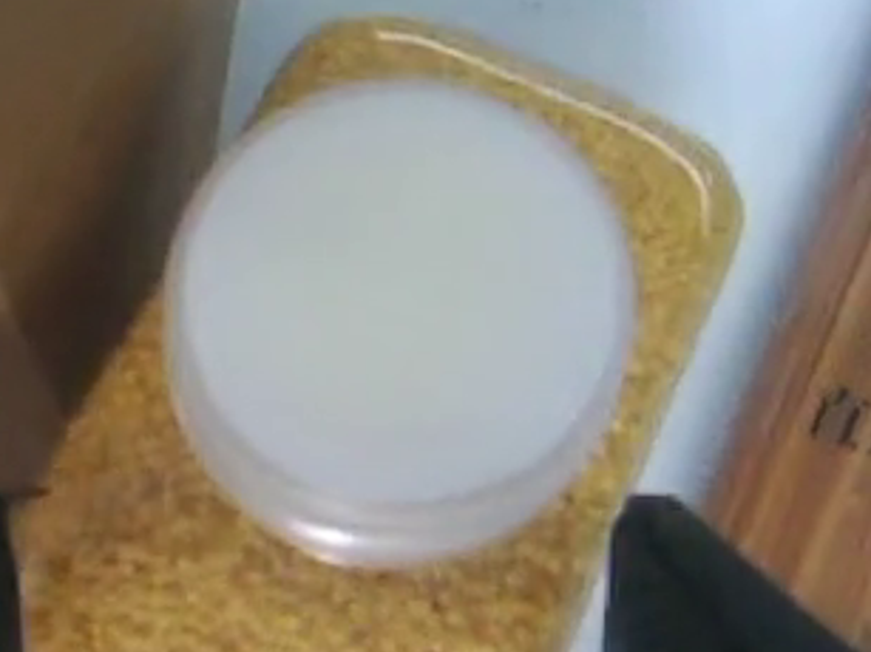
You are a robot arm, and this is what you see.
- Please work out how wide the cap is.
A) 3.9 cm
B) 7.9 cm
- A
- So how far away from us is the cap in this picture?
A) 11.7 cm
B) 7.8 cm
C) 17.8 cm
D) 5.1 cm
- A
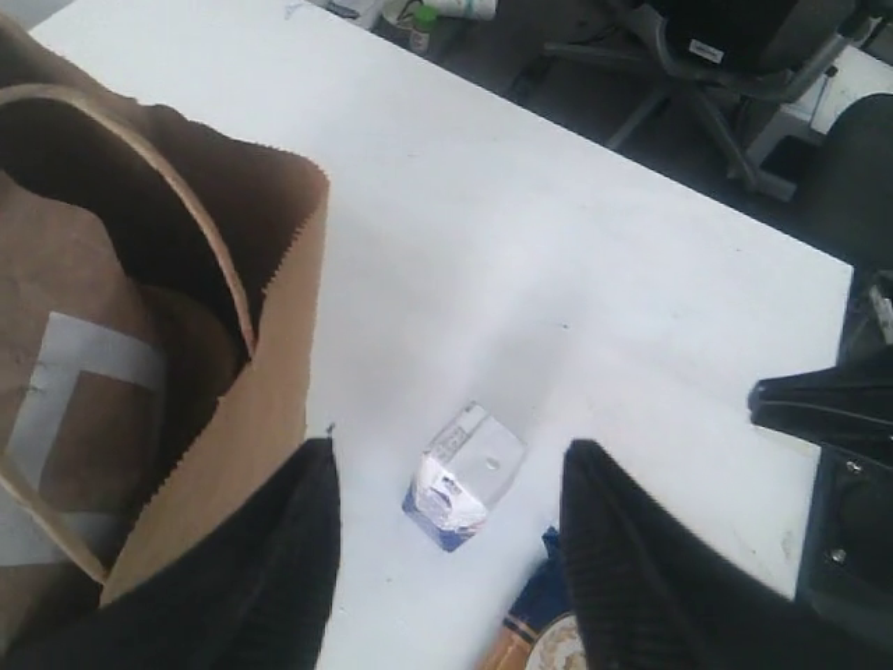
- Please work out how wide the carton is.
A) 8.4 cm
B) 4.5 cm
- B
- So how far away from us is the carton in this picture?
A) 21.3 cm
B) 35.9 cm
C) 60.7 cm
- B
